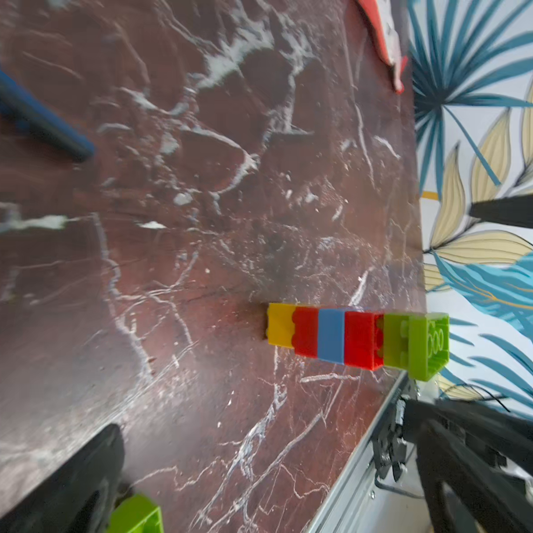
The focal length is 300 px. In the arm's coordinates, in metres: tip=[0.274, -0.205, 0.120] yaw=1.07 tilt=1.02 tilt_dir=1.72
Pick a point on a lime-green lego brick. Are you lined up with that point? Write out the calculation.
Lime-green lego brick: pixel (139, 515)
Where the gripper would land if it went straight down: (116, 376)
Offset right in the picture: about 0.005 m
Offset up in the picture: about -0.062 m
Picture right, in the arm's axes = (cos(yaw), sin(yaw)) = (cos(1.07), sin(1.07)) = (0.480, 0.877)
Picture up, in the arm's axes = (-sin(yaw), cos(yaw)) = (-0.877, 0.480)
Move = offset right * picture right + offset up * picture up = 0.005 * (0.480, 0.877) + (-0.062) * (-0.877, 0.480) = (0.057, -0.025) m
New position = tip + move = (0.274, -0.205) + (0.057, -0.025) = (0.331, -0.230) m
Length of the move = sqrt(0.057^2 + (-0.025)^2) = 0.062 m
Lined up (within 0.02 m)? 0.062 >= 0.02, so no
